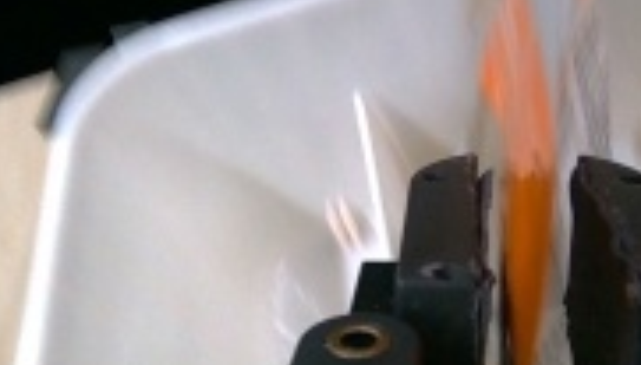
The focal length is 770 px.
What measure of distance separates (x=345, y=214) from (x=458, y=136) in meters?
0.046

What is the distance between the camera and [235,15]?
0.189 m

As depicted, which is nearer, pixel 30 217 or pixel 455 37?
pixel 455 37

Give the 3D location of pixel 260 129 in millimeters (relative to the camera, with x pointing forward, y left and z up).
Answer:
(215, 15, 15)

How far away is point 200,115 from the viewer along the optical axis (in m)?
0.207

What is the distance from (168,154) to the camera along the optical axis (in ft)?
0.683

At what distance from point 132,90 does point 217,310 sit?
6.5cm

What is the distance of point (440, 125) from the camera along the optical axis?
0.219 metres

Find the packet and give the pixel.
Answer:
(525, 76)

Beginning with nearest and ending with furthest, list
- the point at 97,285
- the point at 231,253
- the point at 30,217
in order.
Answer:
the point at 97,285
the point at 231,253
the point at 30,217

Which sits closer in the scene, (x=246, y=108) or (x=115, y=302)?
(x=115, y=302)

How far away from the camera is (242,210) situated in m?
0.232

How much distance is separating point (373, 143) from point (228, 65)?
0.134ft

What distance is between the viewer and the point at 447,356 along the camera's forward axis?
7.4 cm

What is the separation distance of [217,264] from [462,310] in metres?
0.157

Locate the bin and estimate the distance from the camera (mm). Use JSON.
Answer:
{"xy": [228, 182], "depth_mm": 226}

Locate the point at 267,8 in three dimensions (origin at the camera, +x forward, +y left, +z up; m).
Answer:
(0.185, 0.012, 0.041)

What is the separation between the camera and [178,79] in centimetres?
19.8

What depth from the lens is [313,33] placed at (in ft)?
0.622
